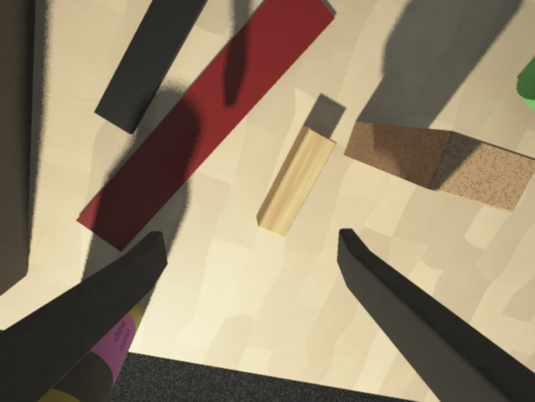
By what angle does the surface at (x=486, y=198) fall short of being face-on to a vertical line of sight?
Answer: about 2 deg
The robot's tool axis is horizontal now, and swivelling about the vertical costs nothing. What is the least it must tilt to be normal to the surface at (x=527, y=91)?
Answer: about 0 deg
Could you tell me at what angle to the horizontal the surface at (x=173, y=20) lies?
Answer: about 0 deg
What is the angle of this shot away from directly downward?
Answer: about 18 deg
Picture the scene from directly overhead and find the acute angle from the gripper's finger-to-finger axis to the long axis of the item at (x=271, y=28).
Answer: about 44 deg
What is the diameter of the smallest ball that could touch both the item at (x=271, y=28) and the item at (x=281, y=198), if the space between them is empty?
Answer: about 0.03 m
